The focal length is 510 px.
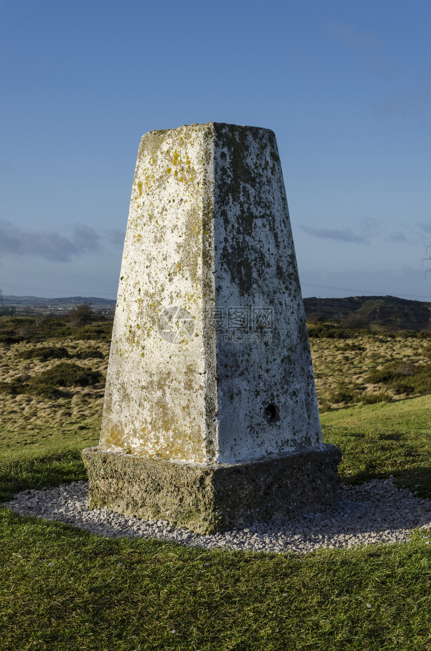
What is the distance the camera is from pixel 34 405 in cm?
1856

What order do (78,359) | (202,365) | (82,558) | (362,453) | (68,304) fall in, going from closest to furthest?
1. (82,558)
2. (202,365)
3. (362,453)
4. (78,359)
5. (68,304)

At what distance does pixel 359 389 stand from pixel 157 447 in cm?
1614

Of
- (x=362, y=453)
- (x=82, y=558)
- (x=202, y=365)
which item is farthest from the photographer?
(x=362, y=453)

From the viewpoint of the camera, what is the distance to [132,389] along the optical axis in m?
5.21

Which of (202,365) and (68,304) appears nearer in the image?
(202,365)

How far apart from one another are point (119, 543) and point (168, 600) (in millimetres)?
1058

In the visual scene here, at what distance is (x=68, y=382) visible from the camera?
20969mm

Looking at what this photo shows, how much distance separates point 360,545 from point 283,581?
1189 mm

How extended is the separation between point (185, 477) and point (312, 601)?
1.58 m

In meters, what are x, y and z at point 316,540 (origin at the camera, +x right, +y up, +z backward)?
(0.93, -1.97, -4.61)

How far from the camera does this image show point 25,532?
437 cm

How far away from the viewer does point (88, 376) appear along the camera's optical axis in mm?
21531

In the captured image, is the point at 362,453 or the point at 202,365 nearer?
the point at 202,365

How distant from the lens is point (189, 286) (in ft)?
15.9

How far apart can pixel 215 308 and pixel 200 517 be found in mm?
1896

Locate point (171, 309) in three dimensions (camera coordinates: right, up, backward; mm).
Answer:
(-435, 152, -4957)

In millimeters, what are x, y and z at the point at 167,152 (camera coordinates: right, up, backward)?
(-500, 1789, -5230)

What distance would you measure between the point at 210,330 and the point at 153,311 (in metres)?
0.71

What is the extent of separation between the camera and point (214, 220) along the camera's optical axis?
191 inches

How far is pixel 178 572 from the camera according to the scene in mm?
3693

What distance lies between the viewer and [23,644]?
291 centimetres

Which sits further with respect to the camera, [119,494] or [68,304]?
[68,304]
